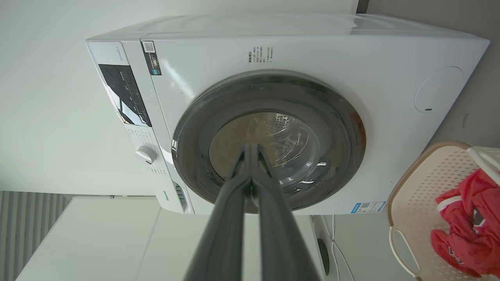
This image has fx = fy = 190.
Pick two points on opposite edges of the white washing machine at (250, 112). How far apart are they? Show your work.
Actual span: about 79.9 cm
Edges: (117, 112), (445, 114)
Span in the image = sqrt((445 - 117)^2 + (114 - 112)^2) = 328 px
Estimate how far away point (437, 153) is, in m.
0.378
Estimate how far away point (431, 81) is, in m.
0.402
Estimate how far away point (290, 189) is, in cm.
61.0
